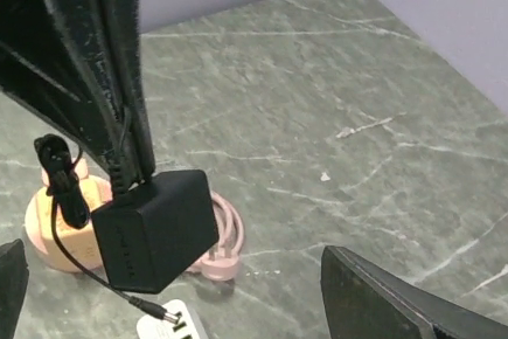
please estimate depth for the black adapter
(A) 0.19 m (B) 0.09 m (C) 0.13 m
(A)
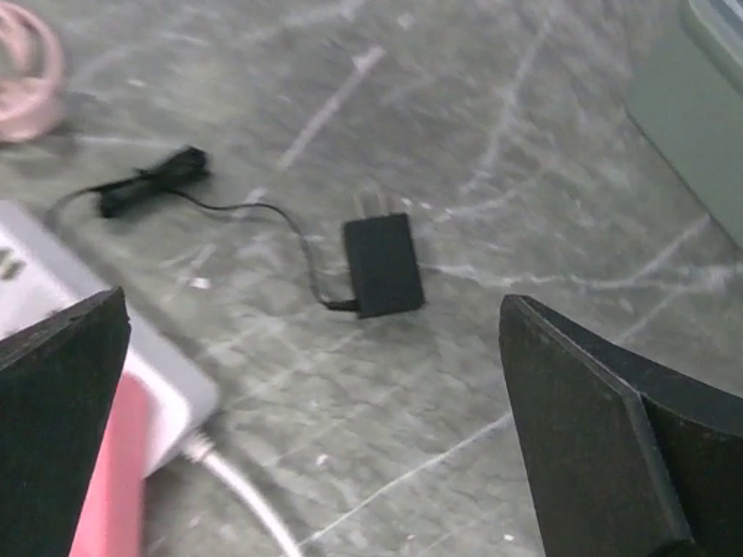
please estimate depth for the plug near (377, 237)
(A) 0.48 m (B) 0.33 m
(B)
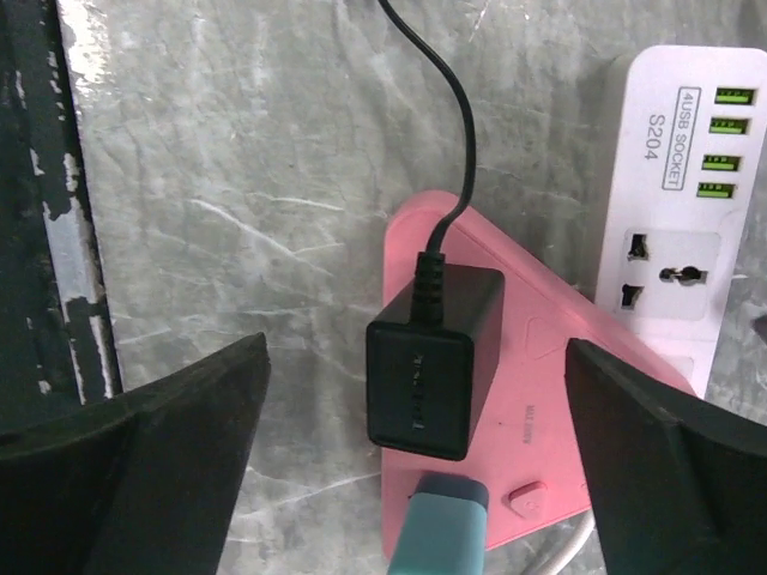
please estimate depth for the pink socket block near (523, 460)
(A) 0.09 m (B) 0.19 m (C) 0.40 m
(B)
